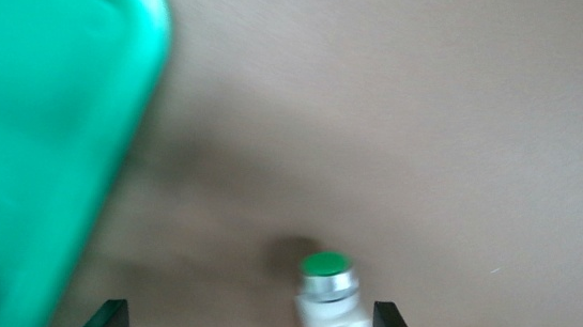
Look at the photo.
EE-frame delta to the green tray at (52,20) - 3.8 inches to the left, then 4.8 inches up, then 1.6 inches forward
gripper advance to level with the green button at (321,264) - 2.7 inches
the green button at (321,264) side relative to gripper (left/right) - Right
